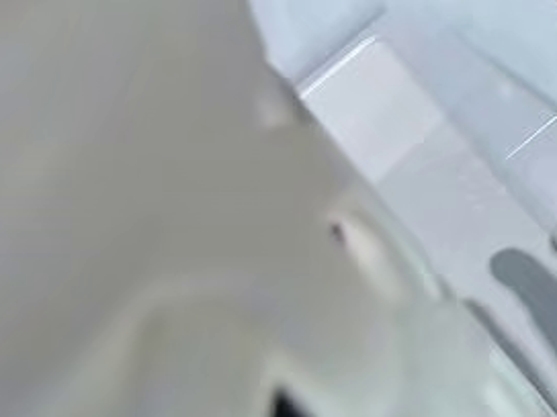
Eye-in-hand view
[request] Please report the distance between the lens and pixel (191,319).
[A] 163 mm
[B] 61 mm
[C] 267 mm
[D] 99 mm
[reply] [A]
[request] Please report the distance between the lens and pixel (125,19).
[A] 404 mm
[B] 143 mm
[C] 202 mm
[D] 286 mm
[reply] [B]
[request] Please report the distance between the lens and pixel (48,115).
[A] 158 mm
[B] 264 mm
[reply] [A]
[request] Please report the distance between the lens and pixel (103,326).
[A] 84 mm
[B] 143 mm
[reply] [B]
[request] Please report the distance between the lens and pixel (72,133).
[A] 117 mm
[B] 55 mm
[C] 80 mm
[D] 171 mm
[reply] [D]
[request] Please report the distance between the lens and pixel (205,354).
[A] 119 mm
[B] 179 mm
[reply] [B]
